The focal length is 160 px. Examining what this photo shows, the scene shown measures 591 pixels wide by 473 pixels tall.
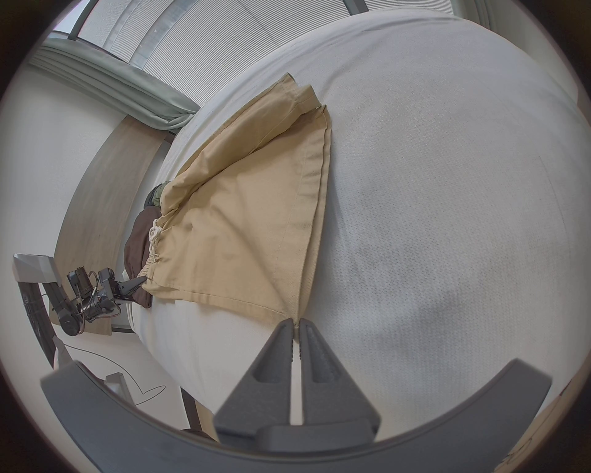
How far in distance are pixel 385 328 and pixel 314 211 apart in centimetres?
10.1

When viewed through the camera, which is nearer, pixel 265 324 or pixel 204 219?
pixel 265 324

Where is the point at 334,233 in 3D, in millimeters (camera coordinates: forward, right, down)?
(127, 31, -3)

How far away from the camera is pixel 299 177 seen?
0.149 metres

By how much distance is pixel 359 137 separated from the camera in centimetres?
13.6

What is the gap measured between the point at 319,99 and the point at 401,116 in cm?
12.6

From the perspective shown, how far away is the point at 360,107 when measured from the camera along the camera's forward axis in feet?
0.473

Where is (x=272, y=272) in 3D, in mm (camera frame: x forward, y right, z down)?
(128, -18, 29)

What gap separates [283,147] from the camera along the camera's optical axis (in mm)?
176

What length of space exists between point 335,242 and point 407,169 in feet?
0.276

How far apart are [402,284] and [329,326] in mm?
60

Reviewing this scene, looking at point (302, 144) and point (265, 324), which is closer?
point (265, 324)

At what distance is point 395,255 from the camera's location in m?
0.099

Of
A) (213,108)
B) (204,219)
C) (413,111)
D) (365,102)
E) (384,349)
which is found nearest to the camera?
(384,349)

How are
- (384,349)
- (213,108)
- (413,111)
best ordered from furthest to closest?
1. (213,108)
2. (413,111)
3. (384,349)

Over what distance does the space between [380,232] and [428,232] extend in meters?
0.034

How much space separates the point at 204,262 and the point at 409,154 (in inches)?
9.77

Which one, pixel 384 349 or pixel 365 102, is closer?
pixel 384 349

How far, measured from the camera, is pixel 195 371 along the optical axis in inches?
6.79

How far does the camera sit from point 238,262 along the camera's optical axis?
0.534ft

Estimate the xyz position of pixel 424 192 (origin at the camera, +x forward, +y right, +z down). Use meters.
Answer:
(0.096, 0.096, -0.033)

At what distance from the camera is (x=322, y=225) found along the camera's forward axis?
4.91 inches

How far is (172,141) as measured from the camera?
100.2 centimetres
